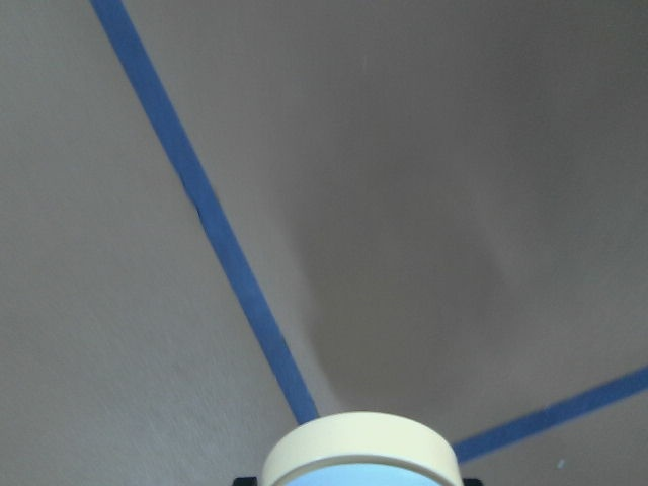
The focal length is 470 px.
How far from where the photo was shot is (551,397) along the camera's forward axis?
0.196 meters

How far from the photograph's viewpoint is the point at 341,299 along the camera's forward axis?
18.4 cm

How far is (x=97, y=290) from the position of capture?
18.3 cm

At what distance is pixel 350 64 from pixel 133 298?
0.394ft

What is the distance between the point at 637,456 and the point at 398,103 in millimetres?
183

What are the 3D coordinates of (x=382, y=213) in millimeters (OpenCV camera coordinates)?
(22, -12, 176)

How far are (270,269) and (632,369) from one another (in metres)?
0.154

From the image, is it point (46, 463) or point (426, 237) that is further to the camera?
point (46, 463)

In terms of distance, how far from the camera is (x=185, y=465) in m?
0.203

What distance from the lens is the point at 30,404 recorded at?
0.195 metres

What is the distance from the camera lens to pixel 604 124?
169 mm

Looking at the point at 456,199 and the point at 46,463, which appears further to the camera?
the point at 46,463

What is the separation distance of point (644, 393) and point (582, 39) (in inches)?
5.67

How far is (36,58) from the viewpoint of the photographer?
6.43 inches

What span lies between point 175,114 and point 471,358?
0.148 m

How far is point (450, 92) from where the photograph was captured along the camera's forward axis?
0.545ft

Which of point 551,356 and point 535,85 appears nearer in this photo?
point 535,85

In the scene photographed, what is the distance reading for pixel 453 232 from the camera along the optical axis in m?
0.178

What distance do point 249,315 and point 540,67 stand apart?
140mm

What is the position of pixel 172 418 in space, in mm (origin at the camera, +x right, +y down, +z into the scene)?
(-64, 72, 197)

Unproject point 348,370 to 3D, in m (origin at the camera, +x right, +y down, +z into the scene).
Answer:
(0.010, 0.051, 0.192)
